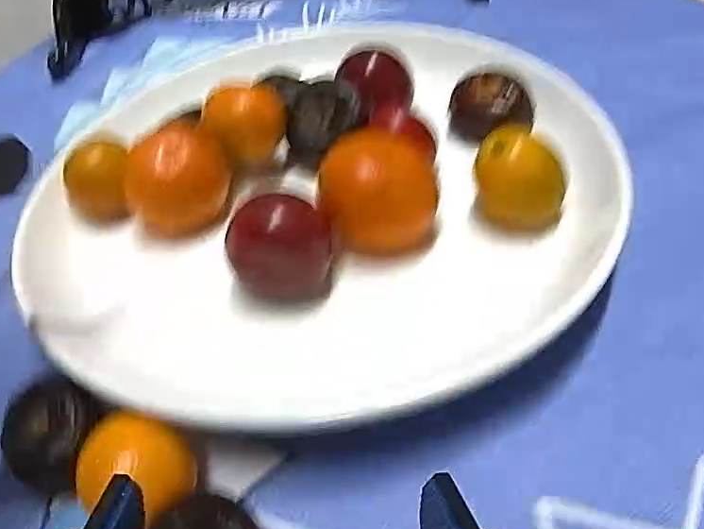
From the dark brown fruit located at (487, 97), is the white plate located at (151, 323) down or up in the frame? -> down
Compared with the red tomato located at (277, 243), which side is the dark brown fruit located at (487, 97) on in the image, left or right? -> right
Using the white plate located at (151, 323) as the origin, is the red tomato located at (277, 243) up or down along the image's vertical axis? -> up
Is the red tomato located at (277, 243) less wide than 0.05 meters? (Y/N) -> Y
